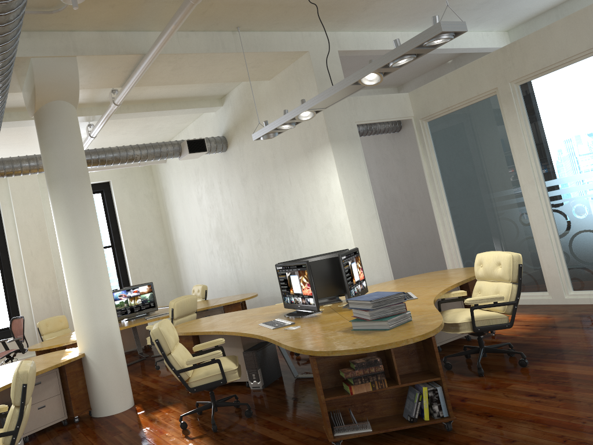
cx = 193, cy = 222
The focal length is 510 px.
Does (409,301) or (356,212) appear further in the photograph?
(356,212)

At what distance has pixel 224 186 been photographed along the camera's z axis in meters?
10.3

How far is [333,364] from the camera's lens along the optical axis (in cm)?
388

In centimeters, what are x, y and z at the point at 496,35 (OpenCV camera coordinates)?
(549, -340, 932)

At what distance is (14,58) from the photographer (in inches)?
165

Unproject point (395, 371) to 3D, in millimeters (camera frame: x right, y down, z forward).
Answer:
(1424, 1055, 3634)

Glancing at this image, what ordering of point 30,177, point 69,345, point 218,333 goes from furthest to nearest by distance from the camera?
point 30,177 > point 69,345 > point 218,333

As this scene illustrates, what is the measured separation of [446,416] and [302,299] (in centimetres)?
191

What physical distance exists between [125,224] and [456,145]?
26.2ft

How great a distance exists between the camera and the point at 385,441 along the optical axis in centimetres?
363

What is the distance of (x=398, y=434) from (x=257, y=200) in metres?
5.93

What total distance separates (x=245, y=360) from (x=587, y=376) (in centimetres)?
304

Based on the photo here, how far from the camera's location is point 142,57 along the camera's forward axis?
645 cm

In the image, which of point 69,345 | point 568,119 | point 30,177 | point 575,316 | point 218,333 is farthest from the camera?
point 30,177

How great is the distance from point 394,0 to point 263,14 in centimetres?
194

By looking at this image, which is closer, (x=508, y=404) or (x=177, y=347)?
(x=508, y=404)

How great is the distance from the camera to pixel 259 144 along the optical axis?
29.4ft

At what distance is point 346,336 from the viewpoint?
381 centimetres

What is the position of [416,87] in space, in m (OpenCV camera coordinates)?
(4.94, -3.01, 11.42)

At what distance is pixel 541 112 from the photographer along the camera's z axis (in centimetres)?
651

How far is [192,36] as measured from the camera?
668cm

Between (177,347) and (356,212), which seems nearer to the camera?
(177,347)

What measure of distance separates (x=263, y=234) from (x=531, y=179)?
4.17 meters
